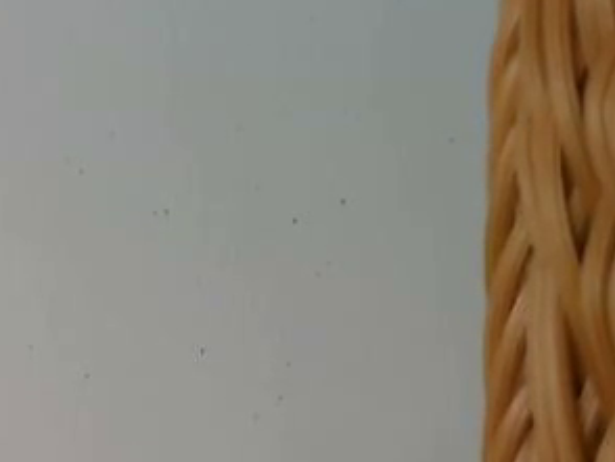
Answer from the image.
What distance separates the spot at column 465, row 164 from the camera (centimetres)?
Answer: It's 31.5 cm away.
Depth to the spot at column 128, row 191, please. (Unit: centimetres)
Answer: Its depth is about 27.5 cm.
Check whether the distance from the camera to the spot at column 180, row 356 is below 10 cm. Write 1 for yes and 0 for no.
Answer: 0
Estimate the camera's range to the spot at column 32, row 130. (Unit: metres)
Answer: Roughly 0.267 m.
